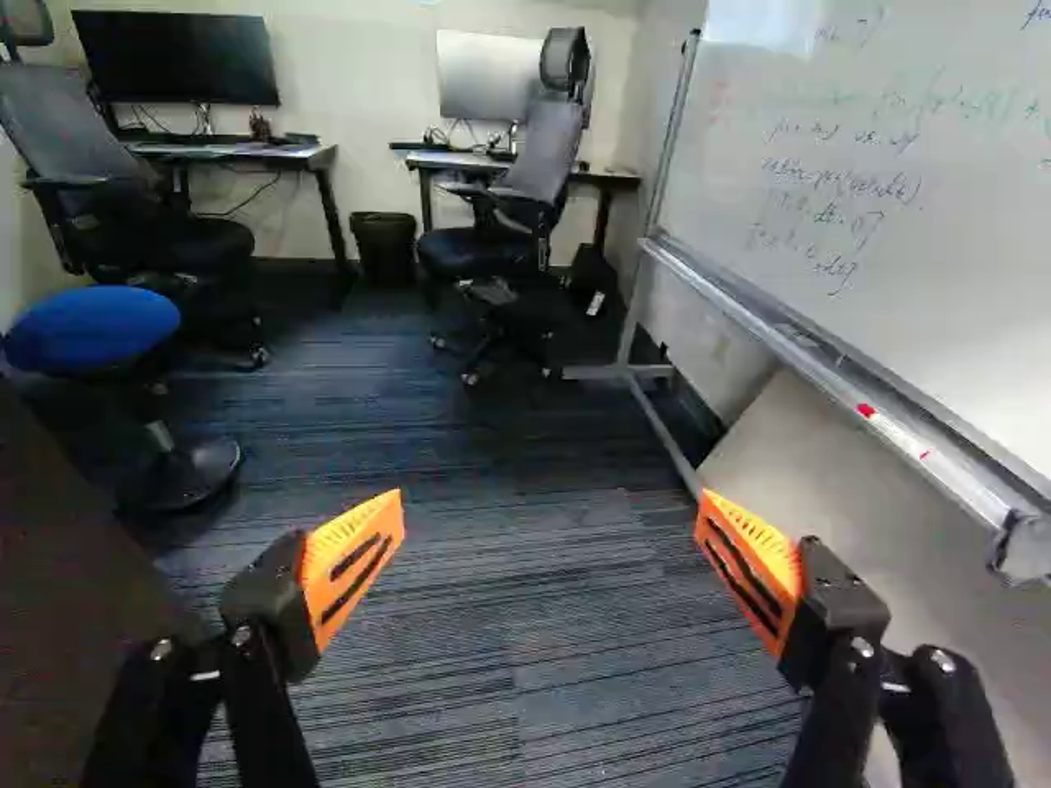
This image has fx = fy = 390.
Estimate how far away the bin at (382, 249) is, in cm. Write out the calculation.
Real size: about 46.0 cm
Opposite edges: (382, 212), (382, 288)
Size in the image = 288 - 212 = 76 px
Depth = focal length * real size / size in the image = 390 * 46.0 / 76 = 236.1 cm
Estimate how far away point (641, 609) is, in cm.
105.9
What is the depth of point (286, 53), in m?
1.95
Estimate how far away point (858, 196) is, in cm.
66.1
